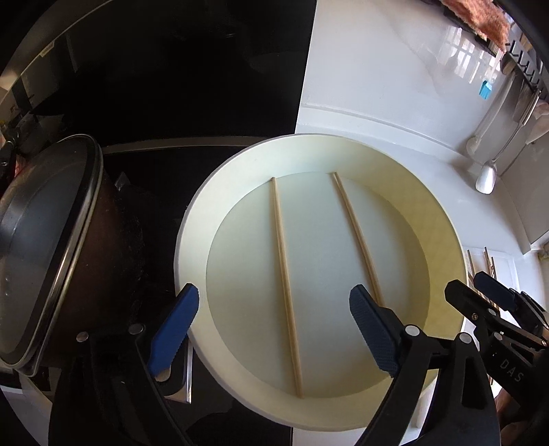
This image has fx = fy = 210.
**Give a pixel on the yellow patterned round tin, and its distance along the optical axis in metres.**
This image doesn't seem to have a yellow patterned round tin in it.

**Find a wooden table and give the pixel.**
I can't spot any wooden table.

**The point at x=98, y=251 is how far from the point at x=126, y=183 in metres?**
0.172 m.

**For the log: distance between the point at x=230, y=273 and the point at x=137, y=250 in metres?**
0.089 m.

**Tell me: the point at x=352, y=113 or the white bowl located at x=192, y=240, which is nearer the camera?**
The white bowl located at x=192, y=240.

